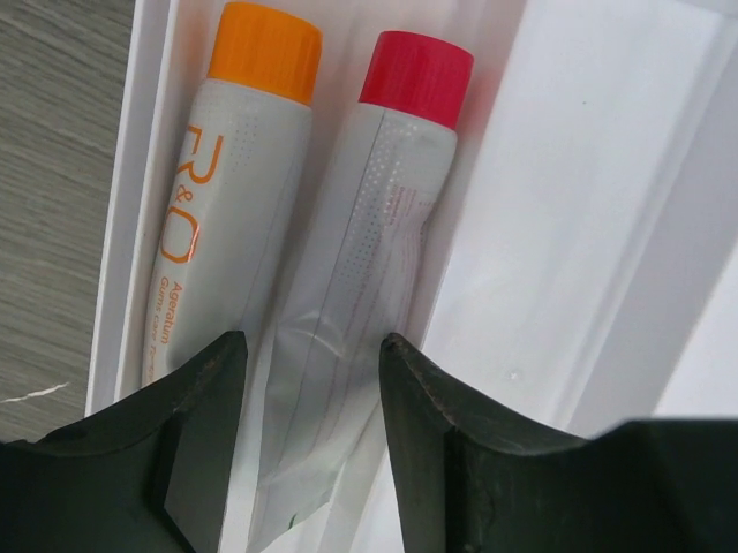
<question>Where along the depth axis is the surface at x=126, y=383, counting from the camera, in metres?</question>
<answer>Roughly 0.160 m</answer>
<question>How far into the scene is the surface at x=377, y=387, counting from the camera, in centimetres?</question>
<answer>Roughly 14.5 cm</answer>
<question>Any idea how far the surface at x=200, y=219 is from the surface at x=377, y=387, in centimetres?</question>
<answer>Roughly 6.8 cm</answer>
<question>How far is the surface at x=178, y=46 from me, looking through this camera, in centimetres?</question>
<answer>Roughly 13.7 cm</answer>
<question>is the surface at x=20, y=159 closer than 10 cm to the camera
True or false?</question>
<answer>False</answer>
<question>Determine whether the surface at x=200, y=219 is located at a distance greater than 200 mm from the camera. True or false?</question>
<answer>False</answer>
